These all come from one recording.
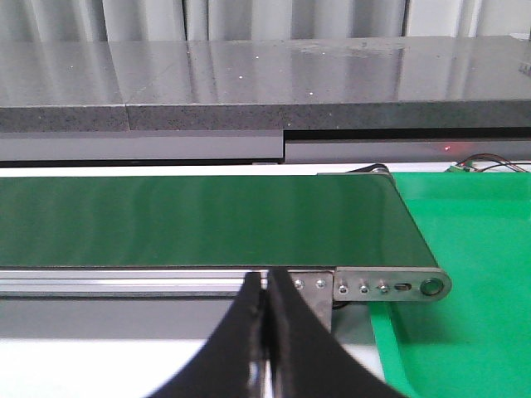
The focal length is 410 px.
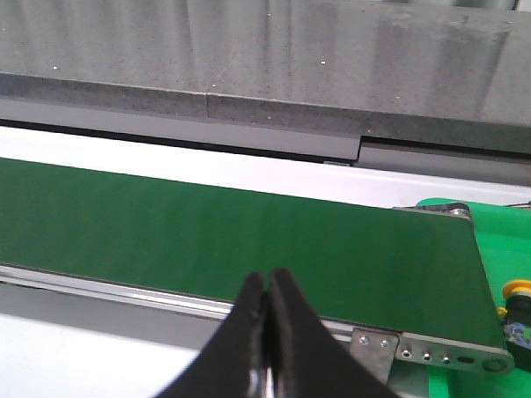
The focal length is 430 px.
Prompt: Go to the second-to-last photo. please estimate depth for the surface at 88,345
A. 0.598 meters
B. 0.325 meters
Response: B

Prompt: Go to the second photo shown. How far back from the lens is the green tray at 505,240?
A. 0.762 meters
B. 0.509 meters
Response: B

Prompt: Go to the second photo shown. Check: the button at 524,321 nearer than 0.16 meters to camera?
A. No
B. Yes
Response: A

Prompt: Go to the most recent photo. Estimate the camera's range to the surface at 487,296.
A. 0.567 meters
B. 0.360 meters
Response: B

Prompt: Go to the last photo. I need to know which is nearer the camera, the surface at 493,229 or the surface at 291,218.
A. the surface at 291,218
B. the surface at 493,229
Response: A

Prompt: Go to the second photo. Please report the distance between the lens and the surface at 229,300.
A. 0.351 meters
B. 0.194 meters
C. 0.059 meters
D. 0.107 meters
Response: A

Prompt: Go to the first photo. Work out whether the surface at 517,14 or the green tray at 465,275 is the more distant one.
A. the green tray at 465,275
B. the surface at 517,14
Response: B

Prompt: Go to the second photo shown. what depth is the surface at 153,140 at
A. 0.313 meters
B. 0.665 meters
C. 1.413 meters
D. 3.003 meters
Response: B

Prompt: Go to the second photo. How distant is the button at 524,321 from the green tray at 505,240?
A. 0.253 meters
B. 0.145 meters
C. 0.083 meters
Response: B

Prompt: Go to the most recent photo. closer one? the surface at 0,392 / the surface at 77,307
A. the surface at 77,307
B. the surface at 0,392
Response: B

